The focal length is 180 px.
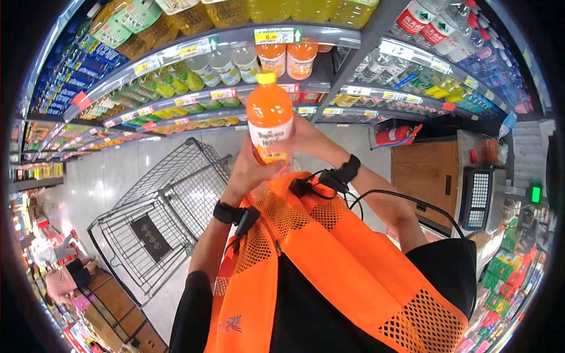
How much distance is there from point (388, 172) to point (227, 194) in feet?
5.03

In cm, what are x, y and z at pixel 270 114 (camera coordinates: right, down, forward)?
(-2.6, -10.6, 30.3)

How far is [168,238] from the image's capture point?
2.671ft

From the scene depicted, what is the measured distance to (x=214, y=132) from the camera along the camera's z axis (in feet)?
4.21

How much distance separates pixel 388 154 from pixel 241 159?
4.640 feet

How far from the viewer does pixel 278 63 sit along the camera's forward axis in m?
0.46

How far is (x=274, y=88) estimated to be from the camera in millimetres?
282

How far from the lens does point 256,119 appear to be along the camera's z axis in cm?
30.4

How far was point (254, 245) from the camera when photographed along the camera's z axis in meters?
0.31

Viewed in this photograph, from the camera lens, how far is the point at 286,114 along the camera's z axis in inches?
12.20

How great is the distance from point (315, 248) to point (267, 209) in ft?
0.68

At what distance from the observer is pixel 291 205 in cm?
36.3

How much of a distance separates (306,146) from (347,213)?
0.15 metres

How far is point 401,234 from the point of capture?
28.4 centimetres

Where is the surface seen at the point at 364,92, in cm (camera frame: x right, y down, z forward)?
(29.8, -31.3, 57.8)

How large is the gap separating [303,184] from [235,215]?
171 millimetres

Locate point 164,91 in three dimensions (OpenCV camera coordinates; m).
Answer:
(-0.435, -0.304, 0.492)
